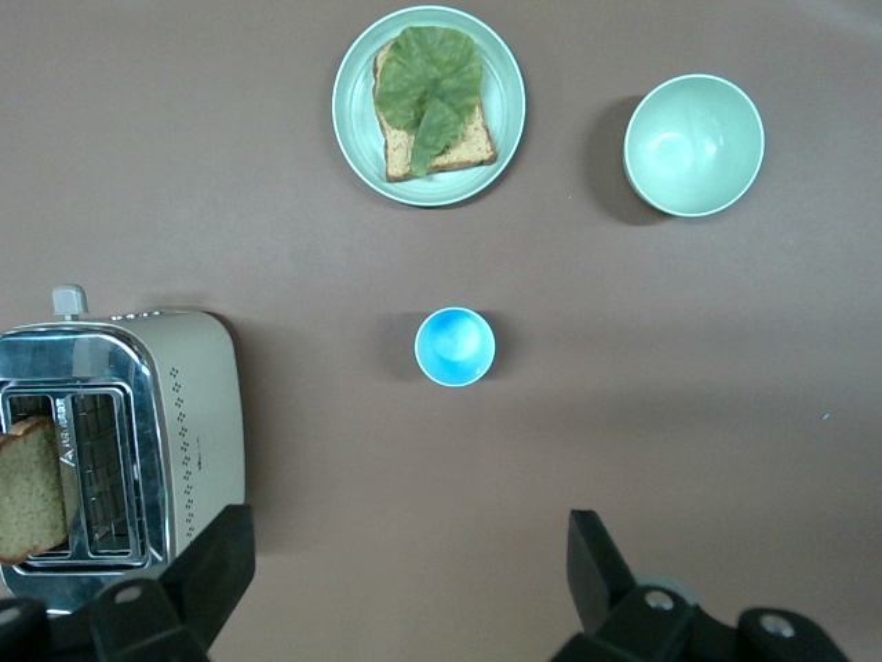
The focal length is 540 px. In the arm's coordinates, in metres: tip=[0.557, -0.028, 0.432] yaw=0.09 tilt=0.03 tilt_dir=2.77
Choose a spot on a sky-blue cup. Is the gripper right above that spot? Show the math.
Sky-blue cup: pixel (455, 345)
Spot straight below the gripper: (445, 367)
Gap right in the picture ~ 0.011 m
Gap up in the picture ~ 0.020 m
Picture right, in the arm's axes = (cos(yaw), sin(yaw)) = (cos(0.09), sin(0.09)) = (0.996, 0.090)
Picture up, in the arm's axes = (-sin(yaw), cos(yaw)) = (-0.090, 0.996)
Move = gap right * picture right + gap up * picture up = 0.011 * (0.996, 0.090) + 0.020 * (-0.090, 0.996) = (0.009, 0.021) m
New position = tip + move = (0.557, -0.028) + (0.009, 0.021) = (0.566, -0.007) m
Length of the move = sqrt(0.009**2 + 0.021**2) = 0.023 m
Lined up (within 0.02 m)? 0.023 >= 0.02, so no
